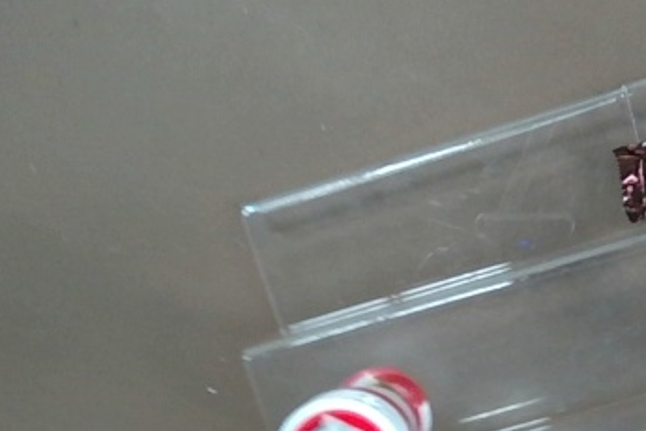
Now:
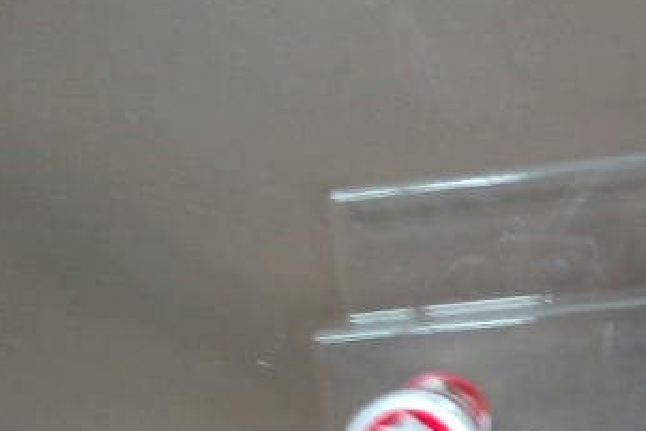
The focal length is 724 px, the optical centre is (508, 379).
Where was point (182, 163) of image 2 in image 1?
[89, 205]
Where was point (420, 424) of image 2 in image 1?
[343, 424]
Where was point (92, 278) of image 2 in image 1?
[23, 336]
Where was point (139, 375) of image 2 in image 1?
[89, 424]
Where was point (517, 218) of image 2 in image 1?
[432, 200]
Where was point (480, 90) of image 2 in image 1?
[370, 78]
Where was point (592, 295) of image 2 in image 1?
[521, 263]
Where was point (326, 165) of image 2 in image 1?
[232, 181]
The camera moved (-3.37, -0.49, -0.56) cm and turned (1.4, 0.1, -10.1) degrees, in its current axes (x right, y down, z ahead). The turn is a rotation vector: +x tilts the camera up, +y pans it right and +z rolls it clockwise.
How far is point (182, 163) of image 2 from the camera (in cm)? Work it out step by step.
Match in image 1: (89, 205)
Lens distortion: small
Without the rotation = (89, 205) rotated by (-1.4, -0.1, 10.1) degrees = (125, 153)
Parallax in x = 125 - 182 = -57 px
Pixels from centre = 125 - 508 = -383 px
Depth = (focal length × move right - pixels from centre × move ahead) / parallax = (724 × (-3.37) - (-383) × (-0.56)) / (-57) = (-2439.88 - 214.48) / (-57) = -2654.36 / (-57) = 46.6 cm
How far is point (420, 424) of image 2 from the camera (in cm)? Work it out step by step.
Match in image 1: (343, 424)
Lens distortion: small
Without the rotation = (343, 424) rotated by (-1.4, -0.1, 10.1) degrees = (335, 412)
Parallax in x = 335 - 420 = -85 px
Pixels from centre = 335 - 508 = -173 px
Depth = (focal length × move right - pixels from centre × move ahead) / parallax = (724 × (-3.37) - (-173) × (-0.56)) / (-85) = (-2439.88 - 96.88) / (-85) = -2536.76 / (-85) = 29.8 cm
